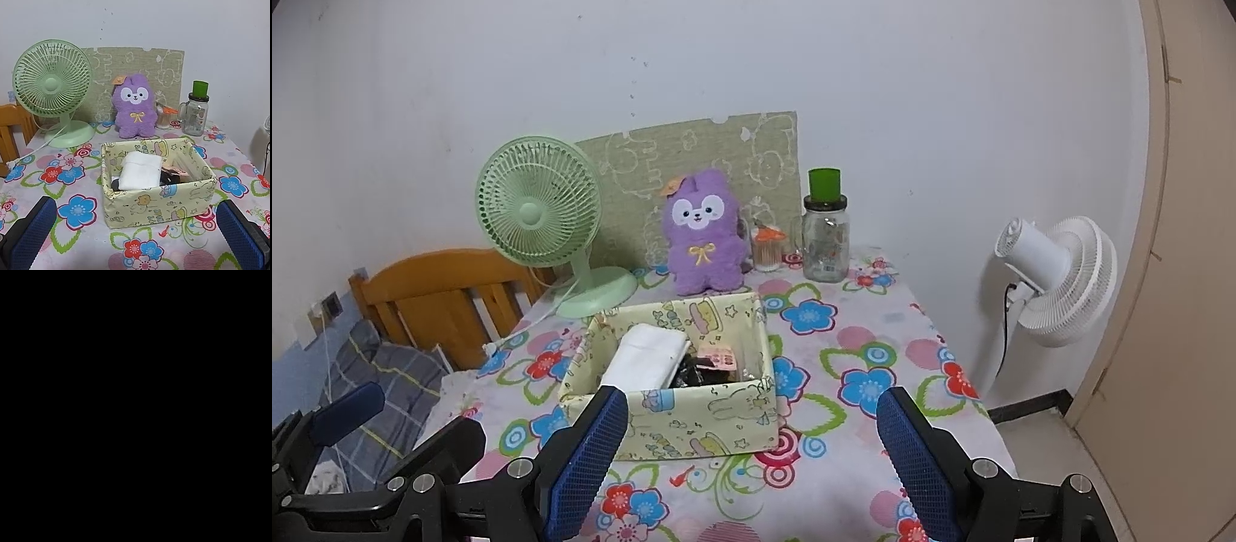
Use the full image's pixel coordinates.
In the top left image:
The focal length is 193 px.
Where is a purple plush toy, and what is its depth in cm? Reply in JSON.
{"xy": [132, 109], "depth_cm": 60.4}
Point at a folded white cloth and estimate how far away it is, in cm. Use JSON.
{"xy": [140, 172], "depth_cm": 33.9}
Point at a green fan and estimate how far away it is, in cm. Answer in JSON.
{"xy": [53, 84], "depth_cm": 42.5}
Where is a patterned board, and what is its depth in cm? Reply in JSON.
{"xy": [164, 71], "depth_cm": 66.9}
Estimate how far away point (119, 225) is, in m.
0.319
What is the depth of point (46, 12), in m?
0.505
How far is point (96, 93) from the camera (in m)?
0.684
